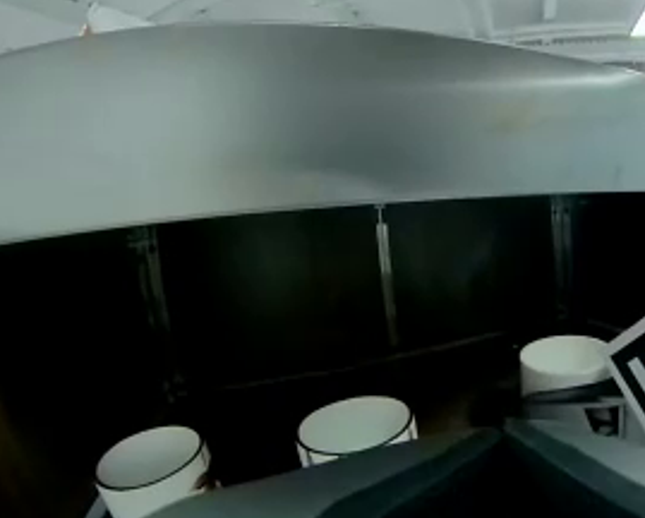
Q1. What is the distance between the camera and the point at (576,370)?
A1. 22.0 centimeters.

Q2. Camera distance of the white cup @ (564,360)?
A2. 24.4 centimeters.

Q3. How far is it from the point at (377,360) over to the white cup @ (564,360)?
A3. 37.7 centimeters.

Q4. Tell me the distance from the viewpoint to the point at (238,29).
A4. 14.2 centimeters.

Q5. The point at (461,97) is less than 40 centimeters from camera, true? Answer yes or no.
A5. Yes.

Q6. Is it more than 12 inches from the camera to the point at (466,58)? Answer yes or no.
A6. No.

